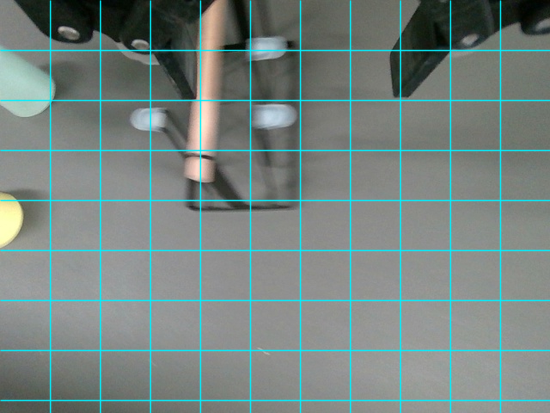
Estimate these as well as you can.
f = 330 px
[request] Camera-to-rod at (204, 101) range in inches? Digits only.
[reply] 9.6
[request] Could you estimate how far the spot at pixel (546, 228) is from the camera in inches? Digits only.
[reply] 14.7
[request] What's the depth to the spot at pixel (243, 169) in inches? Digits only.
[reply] 16.7
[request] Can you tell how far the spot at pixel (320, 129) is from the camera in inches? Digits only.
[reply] 16.8
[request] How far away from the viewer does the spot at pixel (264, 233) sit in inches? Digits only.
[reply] 16.0
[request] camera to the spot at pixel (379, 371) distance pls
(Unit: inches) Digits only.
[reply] 14.2
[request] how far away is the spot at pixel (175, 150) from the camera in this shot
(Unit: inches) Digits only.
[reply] 17.3
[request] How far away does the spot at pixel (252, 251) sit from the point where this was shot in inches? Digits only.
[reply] 15.8
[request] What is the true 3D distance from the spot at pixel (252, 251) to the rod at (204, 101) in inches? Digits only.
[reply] 8.2
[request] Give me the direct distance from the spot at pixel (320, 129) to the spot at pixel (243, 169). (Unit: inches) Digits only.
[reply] 4.3
